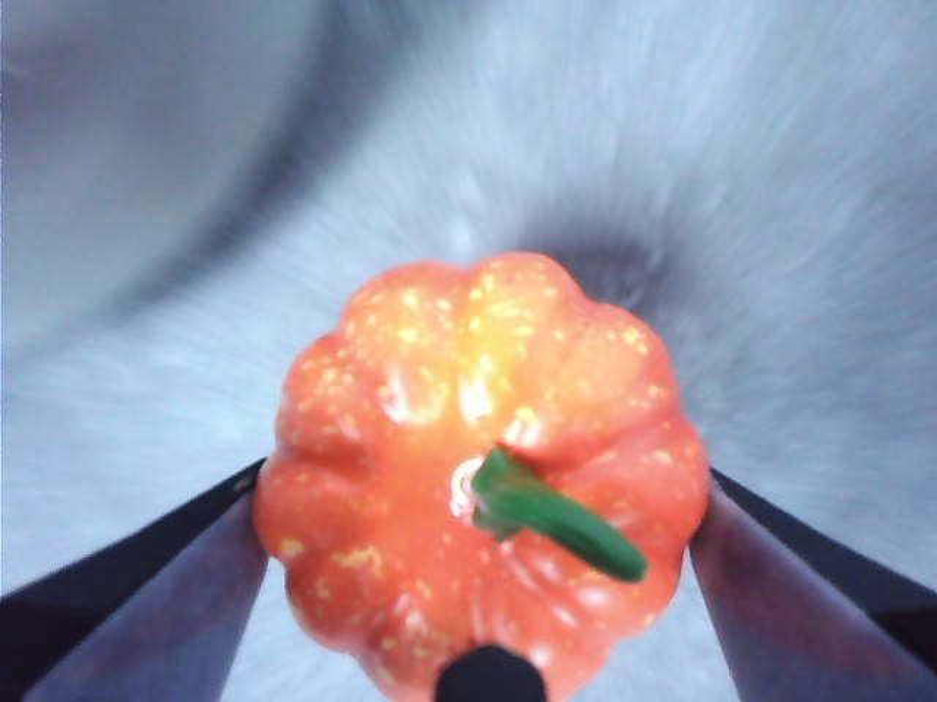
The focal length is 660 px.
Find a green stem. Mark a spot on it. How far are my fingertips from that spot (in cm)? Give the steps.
Where the fingertips would meet: pixel (479, 476), depth ≈ 13.4 cm
Green stem: pixel (516, 500), depth ≈ 8.5 cm
Forward = object depth - fingertip depth = 8.5 - 13.4 = -4.9 cm
Right of the fingertips ≈ 0.5 cm
Down from the fingertips ≈ -0.6 cm
Distance = sqrt(forward^2 + right^2 + down^2) = sqrt((-4.9)^2 + 0.5^2 + (-0.6)^2) = 5.0 cm
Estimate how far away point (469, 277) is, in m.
0.111
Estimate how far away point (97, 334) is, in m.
0.204
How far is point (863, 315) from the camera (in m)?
0.176
